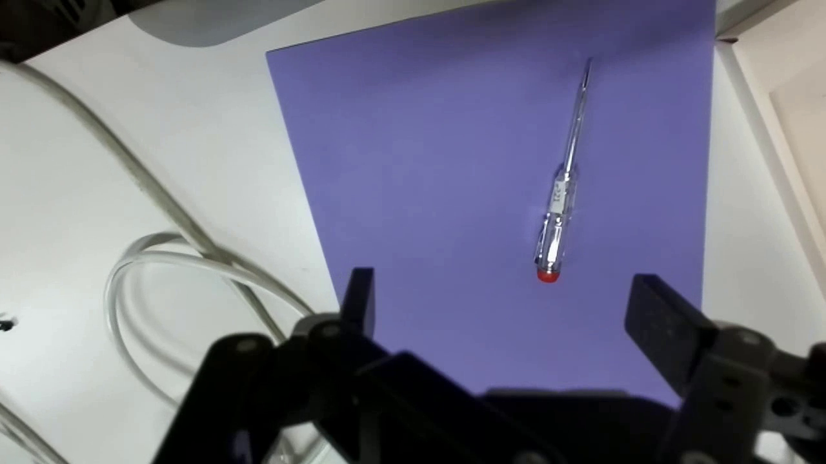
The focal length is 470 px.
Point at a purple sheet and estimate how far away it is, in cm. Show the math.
Position in the image: (426, 100)
Edge pixels: (303, 183), (705, 202)
Apparent span = sqrt((705 - 303)^2 + (202 - 183)^2) = 402 px
Physical span ≈ 26.5 cm
Distance = focal length * physical span / apparent span = 470 * 26.5 / 402 = 31.0 cm
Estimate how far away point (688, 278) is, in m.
0.33
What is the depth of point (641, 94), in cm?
28.3
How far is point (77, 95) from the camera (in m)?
0.32
